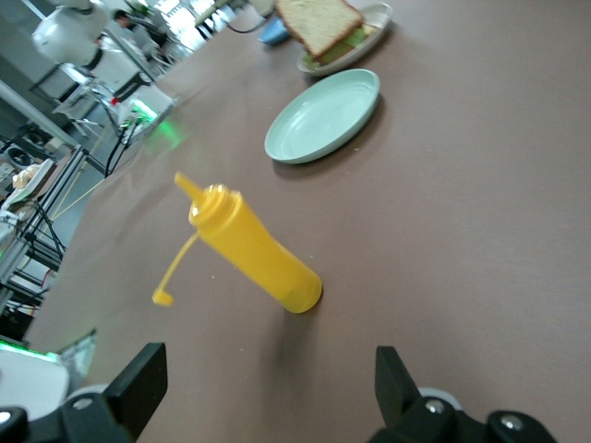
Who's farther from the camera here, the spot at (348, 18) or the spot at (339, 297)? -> the spot at (348, 18)
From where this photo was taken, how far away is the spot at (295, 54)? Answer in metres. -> about 0.855 metres
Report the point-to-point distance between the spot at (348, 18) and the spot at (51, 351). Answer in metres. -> about 0.789 metres
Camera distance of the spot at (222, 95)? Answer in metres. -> about 0.987 metres
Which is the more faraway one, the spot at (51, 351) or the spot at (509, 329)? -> the spot at (51, 351)
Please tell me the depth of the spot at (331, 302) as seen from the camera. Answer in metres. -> about 0.340 metres
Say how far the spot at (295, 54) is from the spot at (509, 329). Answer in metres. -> about 0.792 metres
